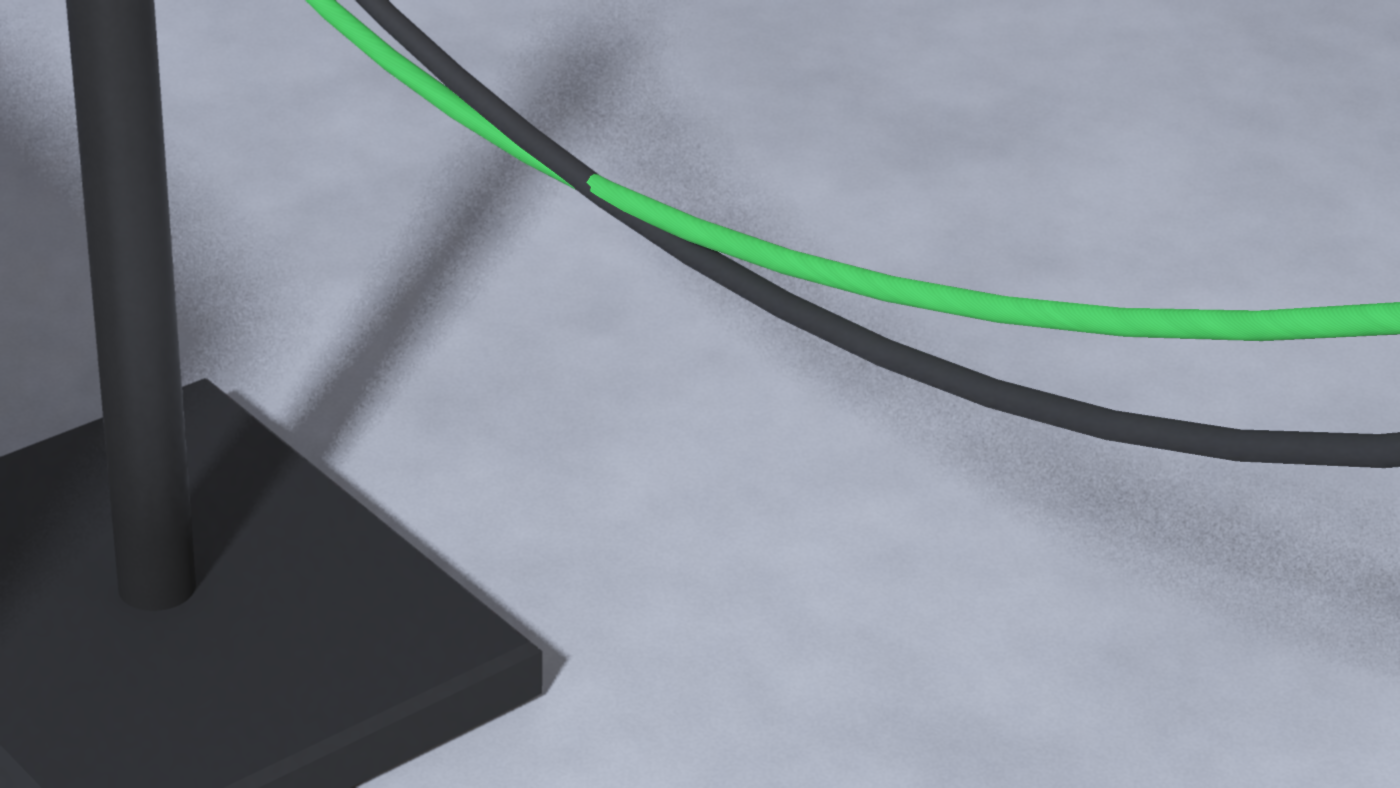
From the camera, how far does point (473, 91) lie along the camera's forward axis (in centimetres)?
44.2

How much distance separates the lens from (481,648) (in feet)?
1.93

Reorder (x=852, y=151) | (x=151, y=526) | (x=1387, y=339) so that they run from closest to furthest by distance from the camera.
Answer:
(x=151, y=526)
(x=1387, y=339)
(x=852, y=151)

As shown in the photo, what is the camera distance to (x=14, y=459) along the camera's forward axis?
0.64 metres

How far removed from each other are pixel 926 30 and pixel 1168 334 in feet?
1.73

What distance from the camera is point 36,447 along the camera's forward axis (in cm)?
64.1

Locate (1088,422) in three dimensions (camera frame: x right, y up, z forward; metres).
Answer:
(0.047, -0.003, 0.358)

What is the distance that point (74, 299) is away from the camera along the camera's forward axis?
72.0 centimetres

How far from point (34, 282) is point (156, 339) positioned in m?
0.18

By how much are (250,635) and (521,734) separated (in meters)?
0.06

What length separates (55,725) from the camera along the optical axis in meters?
0.56

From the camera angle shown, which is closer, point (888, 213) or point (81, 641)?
point (81, 641)

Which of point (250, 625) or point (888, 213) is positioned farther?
point (888, 213)

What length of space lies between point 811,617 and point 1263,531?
0.11m

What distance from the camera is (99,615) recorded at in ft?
1.95

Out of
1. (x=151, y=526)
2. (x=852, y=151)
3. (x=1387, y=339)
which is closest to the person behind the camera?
(x=151, y=526)

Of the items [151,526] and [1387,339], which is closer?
[151,526]

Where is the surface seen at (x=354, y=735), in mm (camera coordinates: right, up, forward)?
(-67, -66, 567)

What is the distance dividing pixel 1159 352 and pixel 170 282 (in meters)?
0.27

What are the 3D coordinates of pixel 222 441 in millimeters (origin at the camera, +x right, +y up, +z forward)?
(-105, -10, 646)

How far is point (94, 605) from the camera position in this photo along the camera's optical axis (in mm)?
596

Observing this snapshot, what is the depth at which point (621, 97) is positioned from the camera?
81.9cm

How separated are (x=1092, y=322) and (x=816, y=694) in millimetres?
263
